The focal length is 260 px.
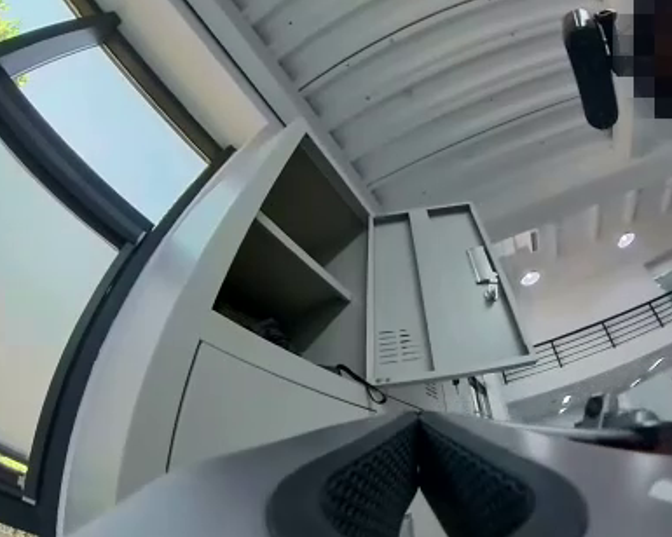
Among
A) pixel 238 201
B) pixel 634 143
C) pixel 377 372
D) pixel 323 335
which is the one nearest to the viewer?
pixel 238 201

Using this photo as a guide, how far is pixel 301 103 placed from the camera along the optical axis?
52.49 inches

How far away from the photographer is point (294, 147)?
1.458 ft

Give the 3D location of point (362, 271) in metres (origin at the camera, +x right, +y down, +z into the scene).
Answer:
(0.052, 0.005, 0.545)

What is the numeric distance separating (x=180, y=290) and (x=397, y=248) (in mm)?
422

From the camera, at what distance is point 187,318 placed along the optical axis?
0.20 meters

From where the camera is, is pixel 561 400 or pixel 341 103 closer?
pixel 341 103

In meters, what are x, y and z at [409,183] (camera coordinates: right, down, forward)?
(0.472, -0.584, 1.706)

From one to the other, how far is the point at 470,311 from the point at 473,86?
1.47 m

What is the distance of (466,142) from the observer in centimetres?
142.9

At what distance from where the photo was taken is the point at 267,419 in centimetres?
21.5

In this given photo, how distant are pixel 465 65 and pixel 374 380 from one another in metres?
1.60

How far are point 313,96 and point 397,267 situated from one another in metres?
1.32

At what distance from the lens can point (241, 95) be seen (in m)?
1.12

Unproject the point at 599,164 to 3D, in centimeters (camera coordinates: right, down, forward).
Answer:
(169.2, -77.2, 113.5)

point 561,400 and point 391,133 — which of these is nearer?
point 391,133

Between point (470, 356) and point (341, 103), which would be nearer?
point (470, 356)

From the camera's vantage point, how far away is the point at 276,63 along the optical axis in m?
1.23

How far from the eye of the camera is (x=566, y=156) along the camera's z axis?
4.248 ft

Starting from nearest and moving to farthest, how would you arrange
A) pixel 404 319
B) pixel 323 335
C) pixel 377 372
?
1. pixel 377 372
2. pixel 404 319
3. pixel 323 335

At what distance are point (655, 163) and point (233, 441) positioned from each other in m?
2.47

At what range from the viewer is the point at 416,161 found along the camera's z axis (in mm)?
1584

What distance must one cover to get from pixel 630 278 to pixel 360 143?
7285mm
